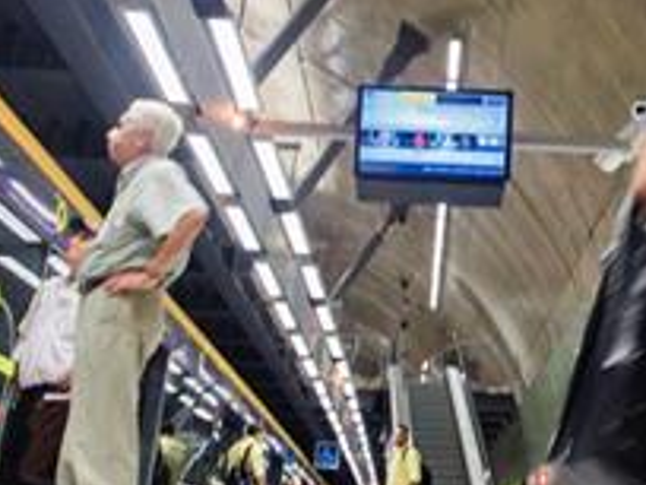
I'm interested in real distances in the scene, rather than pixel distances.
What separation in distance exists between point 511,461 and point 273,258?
15580 mm

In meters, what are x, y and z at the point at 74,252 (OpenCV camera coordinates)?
(-0.79, 0.03, 3.88)

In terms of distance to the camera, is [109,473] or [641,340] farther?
[109,473]

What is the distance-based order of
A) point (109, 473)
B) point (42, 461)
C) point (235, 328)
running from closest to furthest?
1. point (109, 473)
2. point (42, 461)
3. point (235, 328)

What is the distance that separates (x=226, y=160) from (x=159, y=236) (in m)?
6.21

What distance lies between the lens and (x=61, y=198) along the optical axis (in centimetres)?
681

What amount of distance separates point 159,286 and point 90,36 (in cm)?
516

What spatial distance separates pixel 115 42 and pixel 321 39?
12.9 feet

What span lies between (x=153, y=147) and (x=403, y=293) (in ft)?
64.8

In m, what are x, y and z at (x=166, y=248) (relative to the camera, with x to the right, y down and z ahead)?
(-0.40, 0.02, 3.11)

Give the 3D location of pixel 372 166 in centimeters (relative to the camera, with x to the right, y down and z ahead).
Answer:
(36, -52, 755)

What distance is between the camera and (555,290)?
1450cm

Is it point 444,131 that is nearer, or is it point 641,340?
point 641,340

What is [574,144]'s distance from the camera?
7.65 metres

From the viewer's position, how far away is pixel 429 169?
24.7 feet

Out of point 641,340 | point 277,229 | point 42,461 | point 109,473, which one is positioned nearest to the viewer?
point 641,340

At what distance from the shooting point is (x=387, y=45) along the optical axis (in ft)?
36.8

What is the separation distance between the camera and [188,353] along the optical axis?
442 inches

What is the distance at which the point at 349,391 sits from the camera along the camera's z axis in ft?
71.3

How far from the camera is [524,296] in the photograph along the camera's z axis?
16.4 metres

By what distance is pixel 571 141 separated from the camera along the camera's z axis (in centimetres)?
764

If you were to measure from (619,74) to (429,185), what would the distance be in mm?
2091
